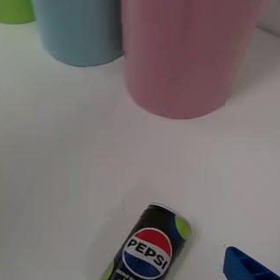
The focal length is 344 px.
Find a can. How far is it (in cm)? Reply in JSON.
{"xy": [143, 261], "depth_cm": 31.2}
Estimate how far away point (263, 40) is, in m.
0.509
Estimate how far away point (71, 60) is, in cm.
50.3
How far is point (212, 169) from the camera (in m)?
0.409
